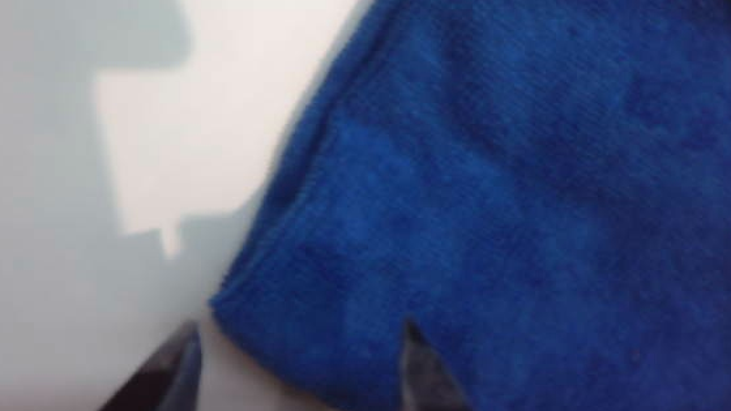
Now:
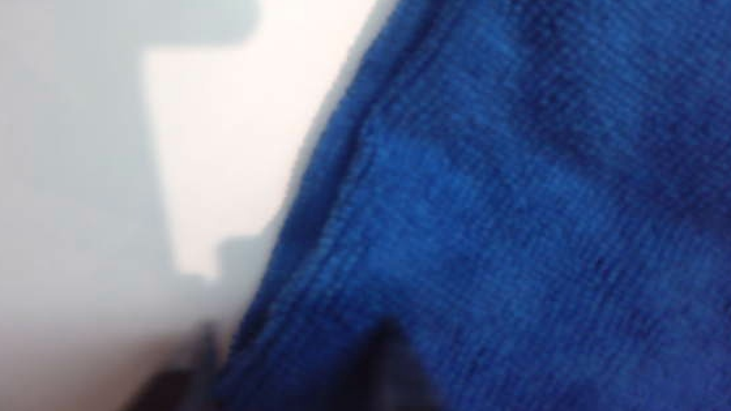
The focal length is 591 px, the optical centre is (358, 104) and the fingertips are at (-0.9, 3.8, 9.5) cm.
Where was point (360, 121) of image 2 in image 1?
[328, 112]
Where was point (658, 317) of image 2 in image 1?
[549, 271]
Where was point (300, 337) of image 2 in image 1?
[281, 263]
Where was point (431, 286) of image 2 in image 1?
[380, 237]
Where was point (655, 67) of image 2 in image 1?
[538, 79]
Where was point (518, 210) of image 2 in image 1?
[444, 184]
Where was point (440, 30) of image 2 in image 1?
[387, 46]
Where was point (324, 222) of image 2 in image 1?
[300, 183]
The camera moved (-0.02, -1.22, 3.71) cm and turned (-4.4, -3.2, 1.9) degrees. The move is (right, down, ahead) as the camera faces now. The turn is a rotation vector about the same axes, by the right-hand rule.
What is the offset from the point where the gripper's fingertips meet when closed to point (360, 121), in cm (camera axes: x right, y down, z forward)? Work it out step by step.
In image 1: (328, 112)
Lens distortion: small
Corrected for the turn = (328, 112) rotated by (4.4, 3.2, -1.9) degrees = (361, 67)
Disparity in y = 67 − 121 = -54 px
Pixels from centre = 67 − 104 = -37 px
Depth = (focal length × move down − pixels from centre × move ahead) / disparity = (591 × (-1.22) − (-37) × 3.71) / (-54) = (-721.02 − (-137.27)) / (-54) = -583.75 / (-54) = 10.8 cm
Right of the camera = (x − centre x) × depth / focal length = (360 − 358) × 10.8 / 591 = 0.0 cm
Down from the camera = (y − centre y) × depth / focal length = (121 − 104) × 10.8 / 591 = 0.3 cm
From the fingertips = (right, down, depth) − fingertips = (0.0, 0.3, 10.8) − (-0.9, 3.8, 9.5) = (0.9, -3.5, 1.3) cm
If I closed now, would that point be between the fingertips? no
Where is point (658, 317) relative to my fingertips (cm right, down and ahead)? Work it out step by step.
In image 1: (549, 271)
Lens distortion: small
Corrected for the turn = (549, 271) rotated by (4.4, 3.2, -1.9) degrees = (587, 219)
Disparity in y = 219 − 317 = -98 px
Pixels from centre = 219 − 104 = 115 px
Depth = (focal length × move down − pixels from centre × move ahead) / disparity = (591 × (-1.22) − 115 × 3.71) / (-98) = (-721.02 − 426.65) / (-98) = -1147.67 / (-98) = 11.7 cm
Right of the camera = (x − centre x) × depth / focal length = (658 − 358) × 11.7 / 591 = 5.9 cm
Down from the camera = (y − centre y) × depth / focal length = (317 − 104) × 11.7 / 591 = 4.2 cm
From the fingertips = (right, down, depth) − fingertips = (5.9, 4.2, 11.7) − (-0.9, 3.8, 9.5) = (6.8, 0.4, 2.2) cm
If I closed now, would that point be between the fingertips? no
